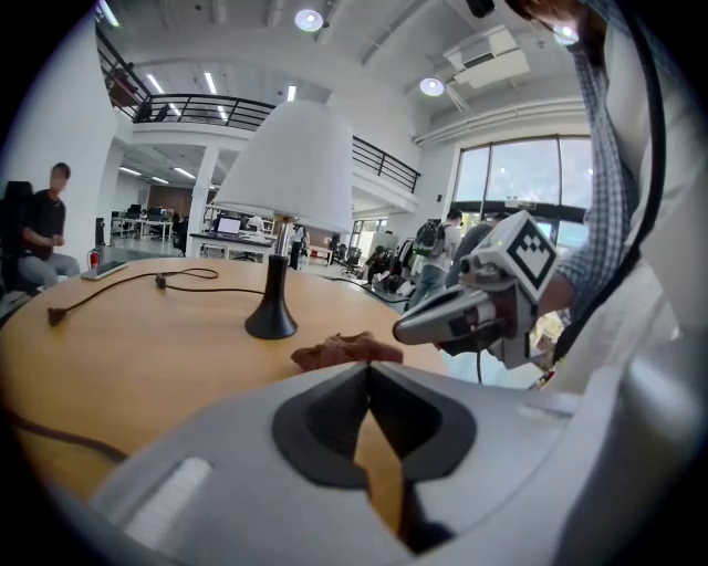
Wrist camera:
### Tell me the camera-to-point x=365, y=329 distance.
~35.9 cm

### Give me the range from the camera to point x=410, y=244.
~387.4 cm

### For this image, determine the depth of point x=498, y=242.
~13.2 cm

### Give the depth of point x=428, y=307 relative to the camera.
~21.2 cm

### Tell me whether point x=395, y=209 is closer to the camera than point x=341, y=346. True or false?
False

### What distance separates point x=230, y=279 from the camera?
~43.2 cm

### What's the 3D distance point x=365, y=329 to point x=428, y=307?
~18.2 cm

